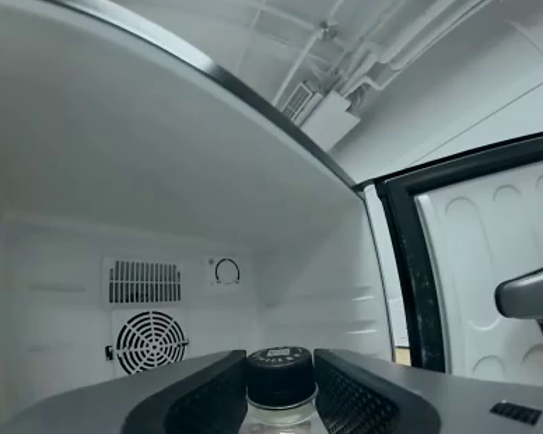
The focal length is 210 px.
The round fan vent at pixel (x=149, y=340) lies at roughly 19.7 cm from the camera.
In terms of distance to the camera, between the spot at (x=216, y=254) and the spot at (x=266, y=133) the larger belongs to the spot at (x=216, y=254).
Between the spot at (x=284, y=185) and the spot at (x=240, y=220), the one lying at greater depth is the spot at (x=240, y=220).
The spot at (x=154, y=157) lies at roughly 13.5 cm from the camera.
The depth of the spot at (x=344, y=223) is 26.5 cm.
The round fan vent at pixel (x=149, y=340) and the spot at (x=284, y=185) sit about 22.5 cm from each other.
